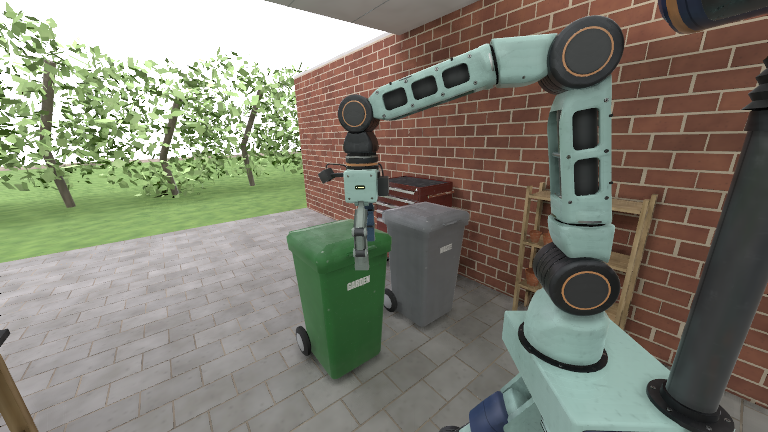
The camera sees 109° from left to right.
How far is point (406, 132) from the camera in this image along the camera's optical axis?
3161mm

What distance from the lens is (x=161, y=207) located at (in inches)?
246.42

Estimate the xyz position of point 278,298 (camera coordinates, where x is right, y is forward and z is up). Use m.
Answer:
(-0.978, 2.586, -0.765)

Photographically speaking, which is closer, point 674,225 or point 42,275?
point 674,225

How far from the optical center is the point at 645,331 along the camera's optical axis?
1.799 m

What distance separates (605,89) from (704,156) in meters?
1.743

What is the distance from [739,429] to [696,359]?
1.856m

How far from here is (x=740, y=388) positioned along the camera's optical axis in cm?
152.0

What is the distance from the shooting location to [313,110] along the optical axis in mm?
4847

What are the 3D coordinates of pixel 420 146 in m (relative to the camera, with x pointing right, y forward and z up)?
(0.398, 3.036, 0.757)

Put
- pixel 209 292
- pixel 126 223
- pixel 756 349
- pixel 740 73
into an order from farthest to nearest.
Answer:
pixel 126 223
pixel 209 292
pixel 756 349
pixel 740 73

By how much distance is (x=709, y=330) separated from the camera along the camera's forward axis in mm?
364

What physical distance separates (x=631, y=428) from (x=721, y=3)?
53.0cm

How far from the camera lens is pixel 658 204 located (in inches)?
64.48

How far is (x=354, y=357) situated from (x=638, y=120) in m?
2.207

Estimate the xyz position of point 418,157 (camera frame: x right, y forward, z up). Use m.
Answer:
(0.382, 3.088, 0.648)

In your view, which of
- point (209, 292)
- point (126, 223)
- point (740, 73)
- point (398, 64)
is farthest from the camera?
point (126, 223)

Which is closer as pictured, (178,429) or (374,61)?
(178,429)

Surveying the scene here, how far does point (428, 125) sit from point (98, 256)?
4.506 meters

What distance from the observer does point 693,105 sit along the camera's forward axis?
146.1 centimetres

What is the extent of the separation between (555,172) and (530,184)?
1.903 meters

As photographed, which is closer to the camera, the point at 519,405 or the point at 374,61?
the point at 519,405

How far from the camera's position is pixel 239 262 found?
11.032ft
